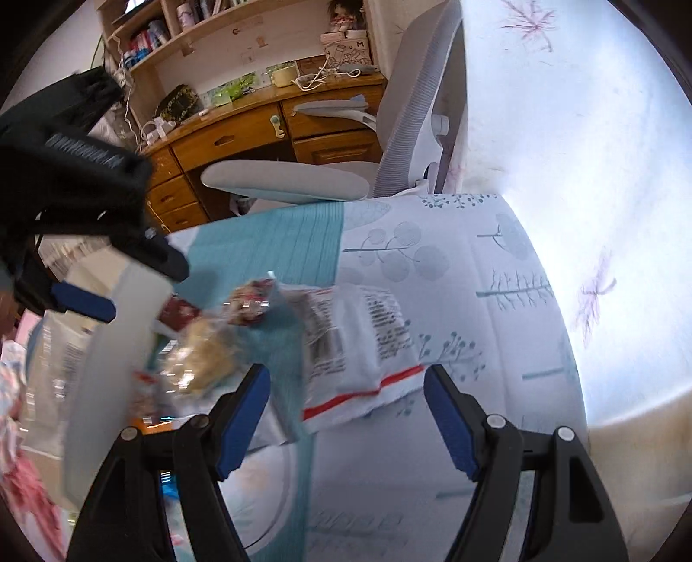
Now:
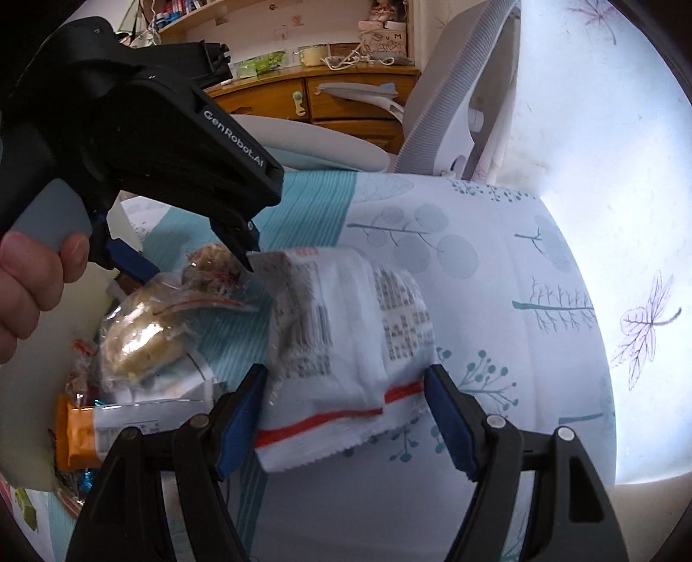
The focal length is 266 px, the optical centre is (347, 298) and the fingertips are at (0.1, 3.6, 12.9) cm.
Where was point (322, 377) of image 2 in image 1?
[339, 373]
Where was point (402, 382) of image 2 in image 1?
[391, 373]
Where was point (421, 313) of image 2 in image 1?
[400, 327]
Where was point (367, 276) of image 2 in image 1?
[364, 306]
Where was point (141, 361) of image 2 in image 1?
[204, 379]
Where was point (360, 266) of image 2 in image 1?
[359, 299]
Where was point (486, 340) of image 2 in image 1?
[457, 323]
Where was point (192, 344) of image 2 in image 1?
[240, 360]
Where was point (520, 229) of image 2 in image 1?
[482, 229]
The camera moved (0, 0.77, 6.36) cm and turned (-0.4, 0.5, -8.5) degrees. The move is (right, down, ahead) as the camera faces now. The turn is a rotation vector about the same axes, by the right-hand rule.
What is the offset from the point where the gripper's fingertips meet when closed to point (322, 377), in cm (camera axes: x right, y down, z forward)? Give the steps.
Match in image 1: (339, 373)
Lens distortion: small
With the camera's turn undone = (339, 373) rotated by (0.4, -0.5, 8.5) degrees = (326, 369)
Shift in y = 369 - 377 = -8 px, too small to triangulate
Depth ≈ 9.6 cm
Right of the camera ≈ -0.9 cm
Down from the camera ≈ 3.0 cm
Offset = (right, down, depth) - fingertips = (-0.9, 3.0, 9.6) - (0.1, 3.6, 12.9) = (-1.0, -0.6, -3.3) cm
Would closing now pinch that exact spot? maybe
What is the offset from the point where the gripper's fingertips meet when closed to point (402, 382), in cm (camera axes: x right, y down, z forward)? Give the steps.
Match in image 1: (391, 373)
Lens distortion: too large to triangulate
Depth ≈ 11.1 cm
Right of the camera ≈ 2.4 cm
Down from the camera ≈ 3.7 cm
Offset = (right, down, depth) - fingertips = (2.4, 3.7, 11.1) - (0.1, 3.6, 12.9) = (2.3, 0.1, -1.8) cm
Would closing now pinch that exact spot? maybe
